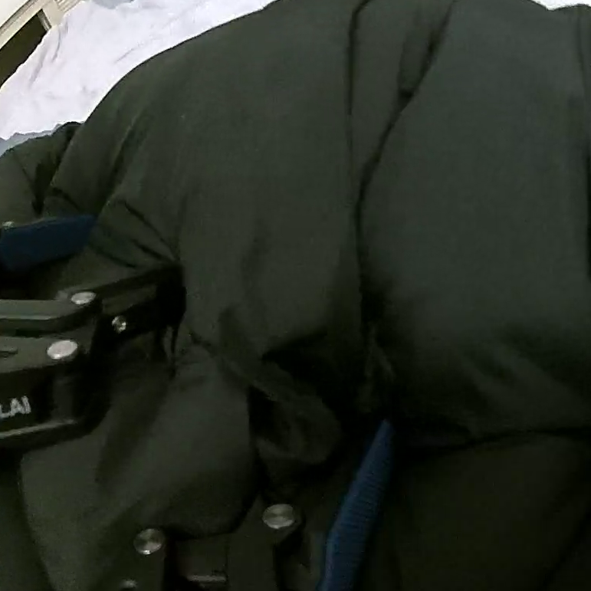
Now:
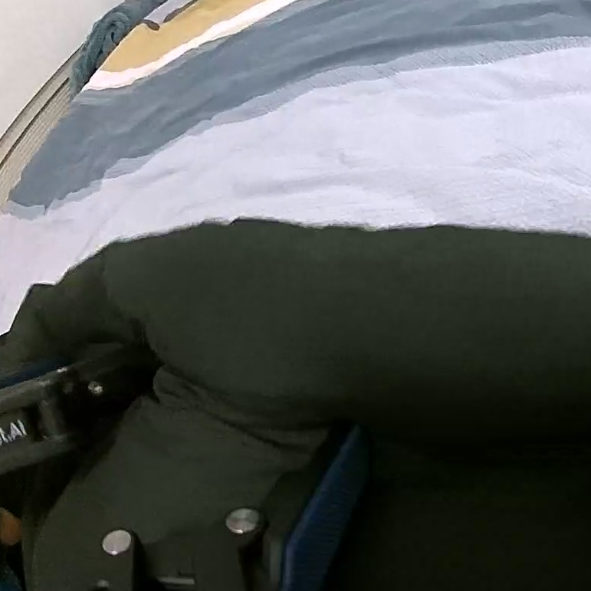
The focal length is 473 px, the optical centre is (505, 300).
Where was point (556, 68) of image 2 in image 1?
out of view
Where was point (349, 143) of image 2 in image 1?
out of view
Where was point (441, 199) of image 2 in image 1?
hidden
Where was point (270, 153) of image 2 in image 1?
out of view
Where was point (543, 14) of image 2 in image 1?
out of view
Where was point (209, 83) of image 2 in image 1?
out of view
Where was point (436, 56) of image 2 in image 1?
out of view
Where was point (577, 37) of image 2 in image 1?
out of view
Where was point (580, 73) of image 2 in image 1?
out of view
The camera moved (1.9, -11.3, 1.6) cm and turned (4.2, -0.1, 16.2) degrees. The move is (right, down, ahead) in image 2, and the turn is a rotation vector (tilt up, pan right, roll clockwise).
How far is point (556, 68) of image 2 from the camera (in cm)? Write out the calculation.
Match in image 1: out of view, so can't triangulate
Depth ≈ 32.1 cm
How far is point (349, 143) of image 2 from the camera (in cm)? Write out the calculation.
Match in image 1: out of view, so can't triangulate
Depth ≈ 32.0 cm
